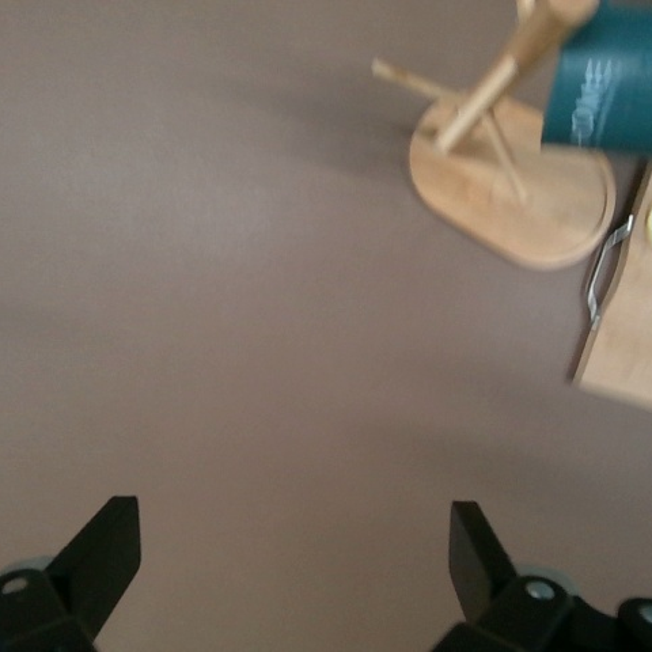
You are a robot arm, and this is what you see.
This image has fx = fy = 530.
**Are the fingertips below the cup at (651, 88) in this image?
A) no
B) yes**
B

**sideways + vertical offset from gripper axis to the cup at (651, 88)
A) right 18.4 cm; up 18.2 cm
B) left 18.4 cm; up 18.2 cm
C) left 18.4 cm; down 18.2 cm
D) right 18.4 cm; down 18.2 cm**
A

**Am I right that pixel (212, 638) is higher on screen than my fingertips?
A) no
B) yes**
A

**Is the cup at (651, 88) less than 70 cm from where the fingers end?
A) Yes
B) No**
A

